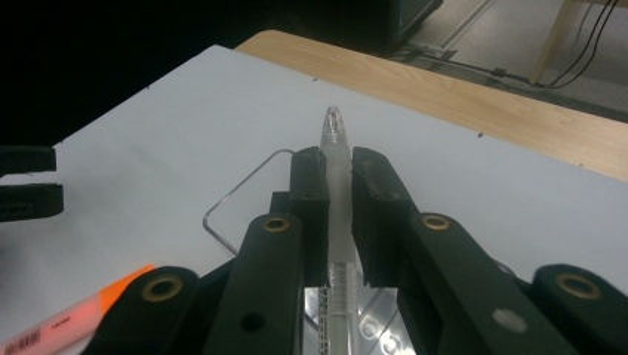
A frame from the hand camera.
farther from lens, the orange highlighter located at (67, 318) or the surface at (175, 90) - The surface at (175, 90).
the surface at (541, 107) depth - 34 centimetres.
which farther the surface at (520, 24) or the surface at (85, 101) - The surface at (520, 24).
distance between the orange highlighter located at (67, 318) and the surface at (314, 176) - 24 centimetres.
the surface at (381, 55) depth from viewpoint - 154 centimetres.
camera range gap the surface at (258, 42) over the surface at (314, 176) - 43 centimetres.
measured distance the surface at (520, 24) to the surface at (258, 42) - 178 centimetres.
